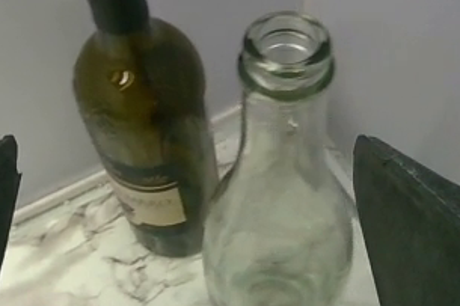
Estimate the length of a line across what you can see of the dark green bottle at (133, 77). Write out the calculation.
Real size ~ 7.2 cm
Endpoints: (72, 86), (202, 69)
Apparent size = sqrt((202 - 72)**2 + (86 - 69)**2) = 131 px
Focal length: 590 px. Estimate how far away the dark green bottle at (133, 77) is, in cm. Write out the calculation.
Depth = focal length * real size / apparent size = 590 * 7.2 / 131 = 32.4 cm
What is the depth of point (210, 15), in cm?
45.0
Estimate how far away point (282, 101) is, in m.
0.192
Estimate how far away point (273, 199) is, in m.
0.255
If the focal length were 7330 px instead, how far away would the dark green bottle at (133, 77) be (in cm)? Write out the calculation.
Depth = focal length * real size / apparent size = 7330 * 7.2 / 131 = 402.9 cm
